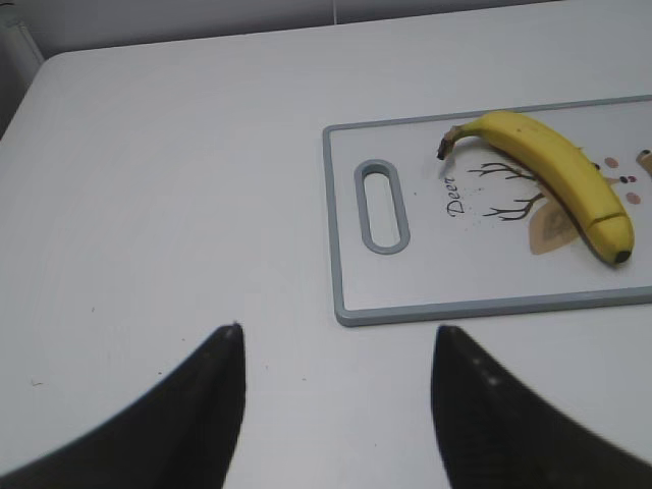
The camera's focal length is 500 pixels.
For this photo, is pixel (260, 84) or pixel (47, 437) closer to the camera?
pixel (47, 437)
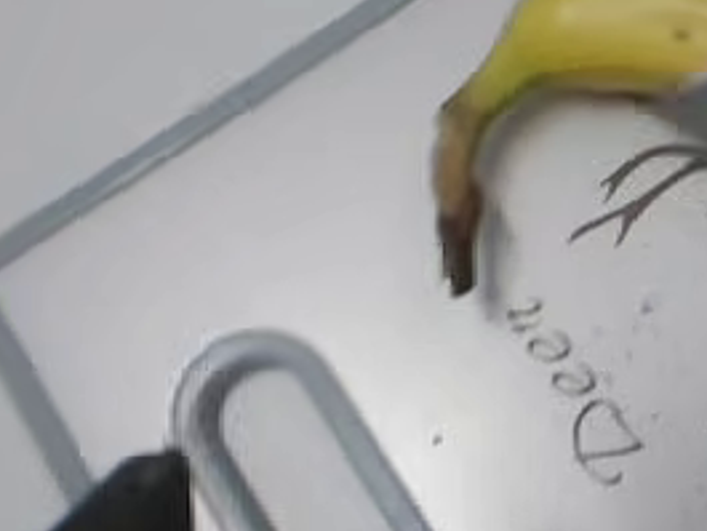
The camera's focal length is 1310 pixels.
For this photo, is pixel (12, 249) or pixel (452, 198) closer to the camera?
pixel (452, 198)
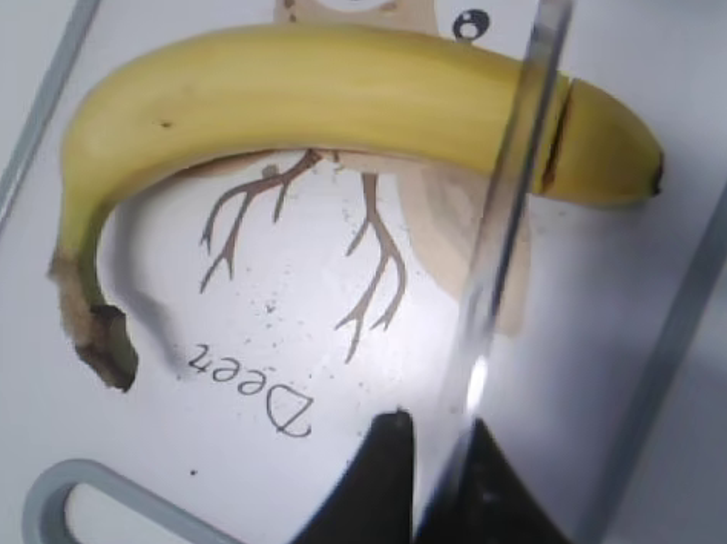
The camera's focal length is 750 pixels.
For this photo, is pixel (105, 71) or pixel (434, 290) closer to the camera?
pixel (434, 290)
